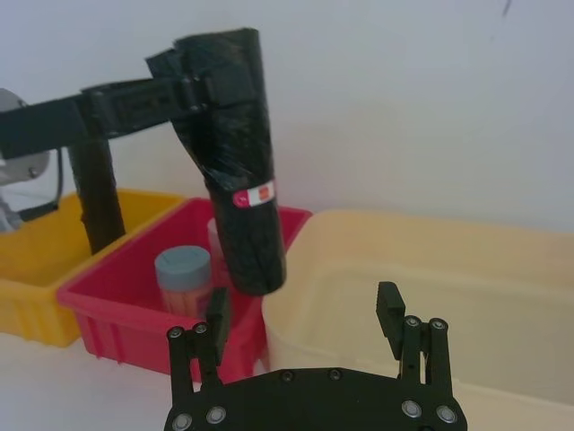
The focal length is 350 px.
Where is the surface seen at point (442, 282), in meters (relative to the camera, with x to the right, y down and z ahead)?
(0.190, 0.082, 0.433)

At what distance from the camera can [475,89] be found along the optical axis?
1.349 ft

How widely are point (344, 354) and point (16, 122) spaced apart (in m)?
0.310

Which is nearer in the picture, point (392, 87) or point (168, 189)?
point (392, 87)

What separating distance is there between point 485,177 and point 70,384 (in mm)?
503

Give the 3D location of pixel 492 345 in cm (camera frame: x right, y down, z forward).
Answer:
(20.4, 12.9, 34.9)

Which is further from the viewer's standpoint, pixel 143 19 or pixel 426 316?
pixel 143 19

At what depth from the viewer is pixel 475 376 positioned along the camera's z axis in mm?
317

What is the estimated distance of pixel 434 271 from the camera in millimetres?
444

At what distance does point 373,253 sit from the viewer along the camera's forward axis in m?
0.455

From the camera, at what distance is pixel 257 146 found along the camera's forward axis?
19.4 cm

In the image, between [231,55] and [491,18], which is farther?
[491,18]

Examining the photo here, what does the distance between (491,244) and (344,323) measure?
0.208 meters

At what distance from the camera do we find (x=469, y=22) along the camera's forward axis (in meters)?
0.385

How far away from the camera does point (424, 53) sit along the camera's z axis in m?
0.409

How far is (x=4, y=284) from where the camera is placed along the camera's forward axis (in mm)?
305

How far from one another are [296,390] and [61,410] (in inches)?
10.72

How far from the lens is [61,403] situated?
0.283m

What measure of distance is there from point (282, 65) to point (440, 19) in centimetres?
19.2

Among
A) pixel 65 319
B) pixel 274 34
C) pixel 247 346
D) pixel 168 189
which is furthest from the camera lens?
pixel 168 189

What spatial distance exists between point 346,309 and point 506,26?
1.159ft

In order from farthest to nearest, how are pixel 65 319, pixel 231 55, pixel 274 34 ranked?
1. pixel 274 34
2. pixel 65 319
3. pixel 231 55

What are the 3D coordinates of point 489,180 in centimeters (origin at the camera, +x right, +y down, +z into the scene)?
(25.8, -4.5, 45.0)
